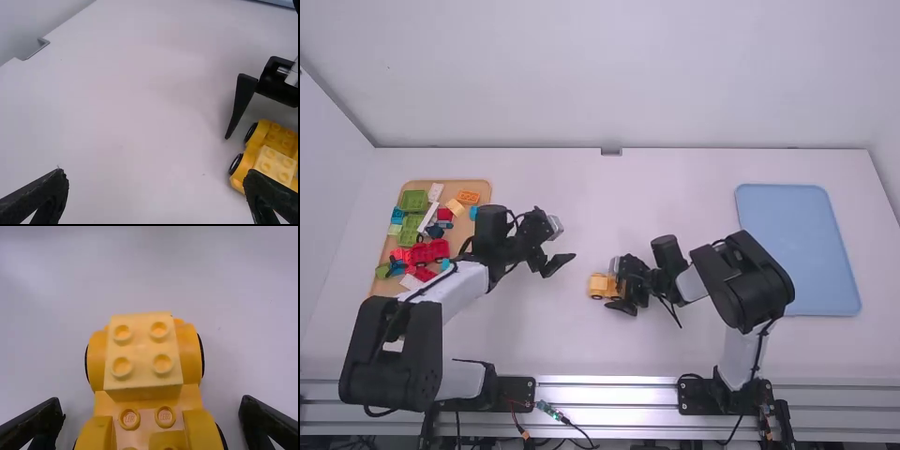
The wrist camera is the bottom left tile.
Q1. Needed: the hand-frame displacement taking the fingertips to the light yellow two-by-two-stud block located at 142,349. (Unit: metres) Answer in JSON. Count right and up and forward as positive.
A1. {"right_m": -0.004, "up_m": 0.034, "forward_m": 0.000}

